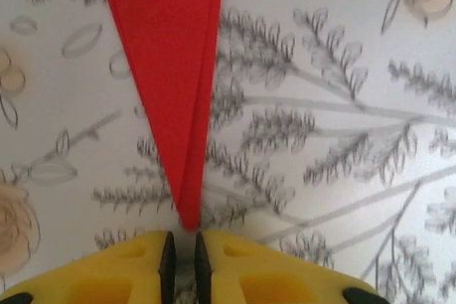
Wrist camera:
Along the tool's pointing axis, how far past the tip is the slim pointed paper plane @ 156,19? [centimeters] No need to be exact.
Around 2 centimeters.

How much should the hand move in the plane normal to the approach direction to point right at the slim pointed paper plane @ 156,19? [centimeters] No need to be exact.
1 centimeter left / 5 centimeters up.

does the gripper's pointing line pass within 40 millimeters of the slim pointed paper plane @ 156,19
Nope.

